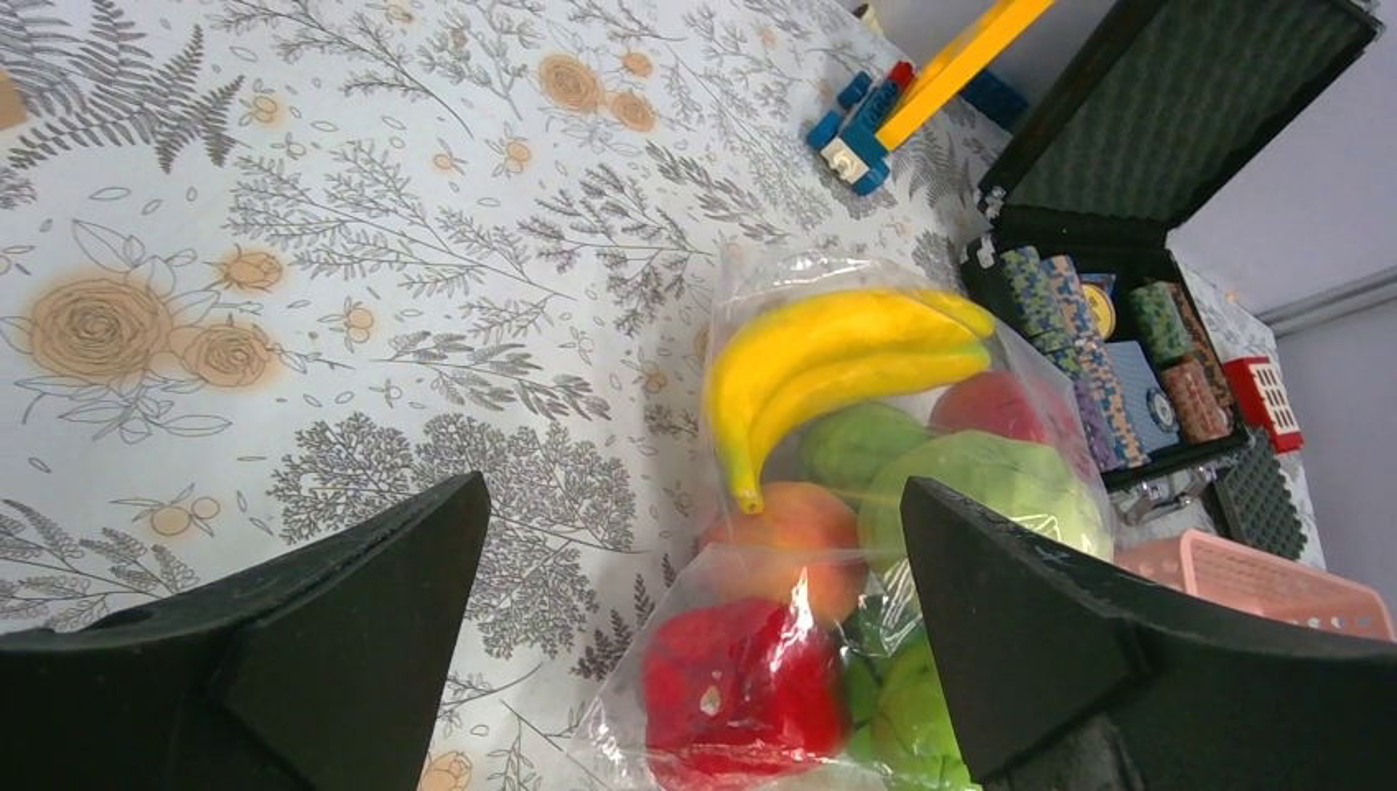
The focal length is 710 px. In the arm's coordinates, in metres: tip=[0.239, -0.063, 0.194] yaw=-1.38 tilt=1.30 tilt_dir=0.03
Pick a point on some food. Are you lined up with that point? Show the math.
Food: at (808, 523)
Spot straight below the gripper: (474, 591)
Gap right in the image ≈ 0.125 m
Gap up in the image ≈ 0.030 m
Image right, in the arm's axes = (cos(yaw), sin(yaw)) = (cos(-1.38), sin(-1.38)) = (0.190, -0.982)
Image up, in the arm's axes = (-sin(yaw), cos(yaw)) = (0.982, 0.190)
Move = gap right * image right + gap up * image up = 0.125 * (0.190, -0.982) + 0.030 * (0.982, 0.190) = (0.053, -0.117) m
Target = tip + move = (0.239, -0.063) + (0.053, -0.117) = (0.292, -0.180) m
Length of the move = sqrt(0.053^2 + (-0.117)^2) = 0.128 m
Lined up (within 0.02 m)? 0.128 >= 0.02, so no
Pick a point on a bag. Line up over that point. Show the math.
Bag: at (875, 388)
Spot straight below the gripper: (474, 591)
Gap right in the image ≈ 0.174 m
Gap up in the image ≈ 0.105 m
Image right, in the arm's axes = (cos(yaw), sin(yaw)) = (cos(-1.38), sin(-1.38)) = (0.190, -0.982)
Image up, in the arm's axes = (-sin(yaw), cos(yaw)) = (0.982, 0.190)
Move = gap right * image right + gap up * image up = 0.174 * (0.190, -0.982) + 0.105 * (0.982, 0.190) = (0.136, -0.151) m
Target = tip + move = (0.239, -0.063) + (0.136, -0.151) = (0.375, -0.214) m
Length of the move = sqrt(0.136^2 + (-0.151)^2) = 0.203 m
Already lined up (within 0.02 m)? 0.203 >= 0.02, so no
